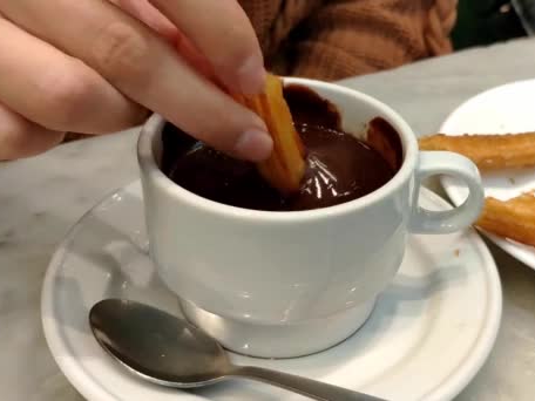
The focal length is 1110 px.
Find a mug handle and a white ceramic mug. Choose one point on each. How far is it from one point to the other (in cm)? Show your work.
Mug handle: pixel (453, 215), depth ≈ 37.3 cm
White ceramic mug: pixel (295, 247), depth ≈ 31.7 cm
Offset across the image ≈ 5.2 cm
Depth offset = 37.3 - 31.7 = 5.6 cm
Distance = sqrt(offset across the image^2 + depth offset^2) = sqrt(5.2^2 + 5.6^2) = 7.6 cm
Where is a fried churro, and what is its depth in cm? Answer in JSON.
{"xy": [282, 137], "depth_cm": 34.1}
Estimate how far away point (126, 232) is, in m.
0.386
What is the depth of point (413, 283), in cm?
38.1
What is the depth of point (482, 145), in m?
0.450
